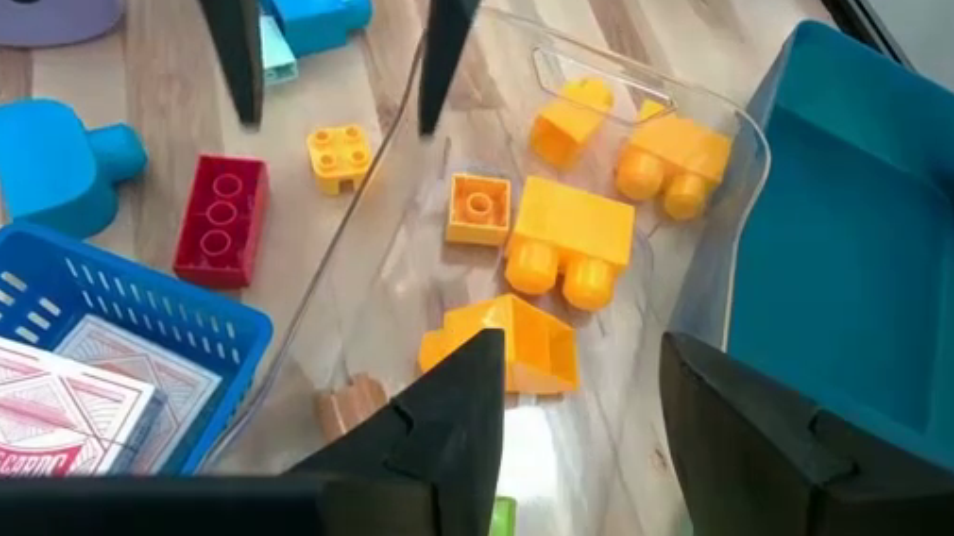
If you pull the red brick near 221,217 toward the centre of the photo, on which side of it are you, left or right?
Right

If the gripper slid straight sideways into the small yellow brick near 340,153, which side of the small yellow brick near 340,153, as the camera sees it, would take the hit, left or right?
Right

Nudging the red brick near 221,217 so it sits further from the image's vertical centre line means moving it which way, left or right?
Left

